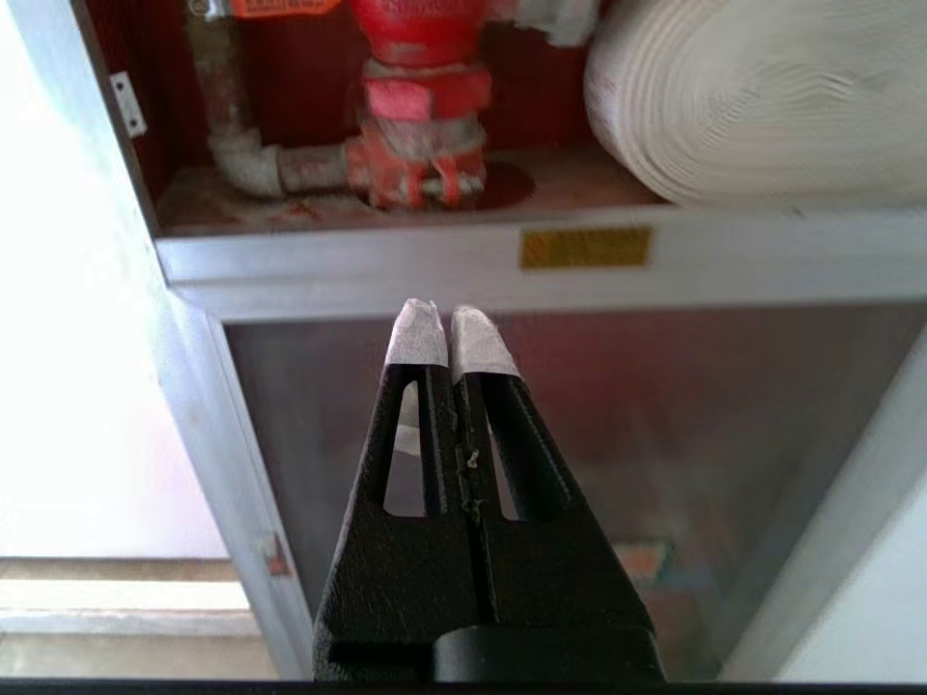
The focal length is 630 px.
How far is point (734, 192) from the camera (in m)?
0.428
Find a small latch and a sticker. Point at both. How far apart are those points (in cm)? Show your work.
Small latch: at (121, 83), depth: about 40.7 cm
Sticker: at (588, 247), depth: about 43.9 cm
Gap in the image plane: about 33.1 cm
Depth gap = 43.9 - 40.7 = 3.2 cm
Total distance = sqrt(gap in the image plane^2 + depth gap^2) = sqrt(33.1^2 + 3.2^2) = 33.3 cm
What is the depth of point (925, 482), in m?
0.556
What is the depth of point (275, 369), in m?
0.529
